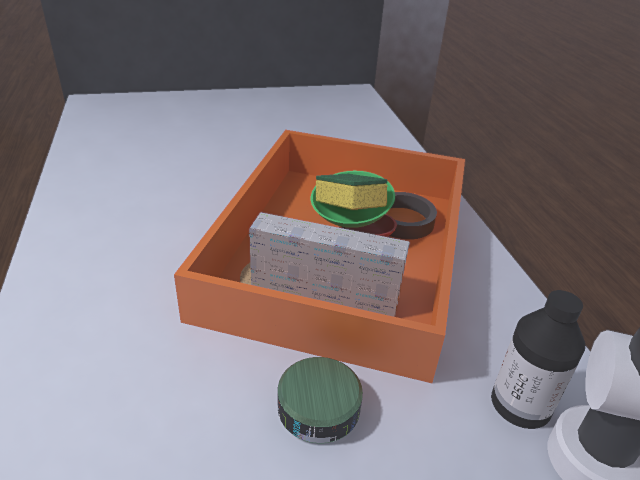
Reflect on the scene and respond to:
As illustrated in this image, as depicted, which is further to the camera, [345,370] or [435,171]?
[435,171]

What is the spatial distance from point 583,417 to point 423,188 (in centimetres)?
46.1

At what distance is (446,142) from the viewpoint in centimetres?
249.6

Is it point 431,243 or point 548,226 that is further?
point 548,226

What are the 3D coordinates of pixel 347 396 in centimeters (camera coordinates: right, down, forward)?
(2.7, 15.3, 53.0)

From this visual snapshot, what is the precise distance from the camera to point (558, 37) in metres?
4.03

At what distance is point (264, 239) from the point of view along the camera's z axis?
64.6cm

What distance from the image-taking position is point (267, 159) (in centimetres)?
82.7

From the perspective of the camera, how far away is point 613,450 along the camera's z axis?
0.47 meters

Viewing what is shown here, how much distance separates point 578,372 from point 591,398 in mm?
166

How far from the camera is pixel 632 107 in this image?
2968 mm

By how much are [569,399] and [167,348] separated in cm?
44.6

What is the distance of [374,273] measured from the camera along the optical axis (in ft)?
2.07

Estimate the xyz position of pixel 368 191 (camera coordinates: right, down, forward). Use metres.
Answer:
(0.063, -0.063, 0.705)

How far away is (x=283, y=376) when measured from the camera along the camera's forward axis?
0.55 m

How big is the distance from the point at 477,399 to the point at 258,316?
0.830 ft

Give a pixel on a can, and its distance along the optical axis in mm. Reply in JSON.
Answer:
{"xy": [319, 399], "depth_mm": 526}

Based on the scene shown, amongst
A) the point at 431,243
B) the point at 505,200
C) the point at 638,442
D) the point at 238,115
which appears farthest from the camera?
the point at 505,200
